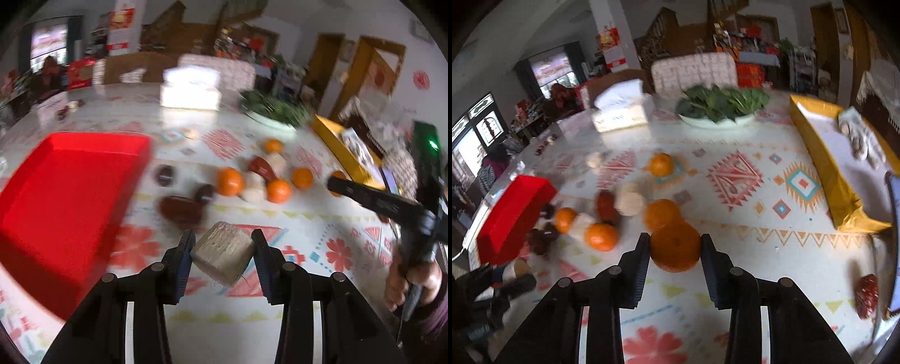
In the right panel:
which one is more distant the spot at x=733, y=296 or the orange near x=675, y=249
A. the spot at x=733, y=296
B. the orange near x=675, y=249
B
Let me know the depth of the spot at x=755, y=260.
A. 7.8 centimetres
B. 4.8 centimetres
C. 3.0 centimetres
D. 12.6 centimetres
D
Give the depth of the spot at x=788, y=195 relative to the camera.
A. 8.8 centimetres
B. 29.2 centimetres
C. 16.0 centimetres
C
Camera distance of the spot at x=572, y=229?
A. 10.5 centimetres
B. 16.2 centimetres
B
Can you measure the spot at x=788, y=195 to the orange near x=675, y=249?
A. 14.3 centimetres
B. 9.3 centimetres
A
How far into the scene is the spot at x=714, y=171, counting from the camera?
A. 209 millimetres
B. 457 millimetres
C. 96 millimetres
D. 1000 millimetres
A
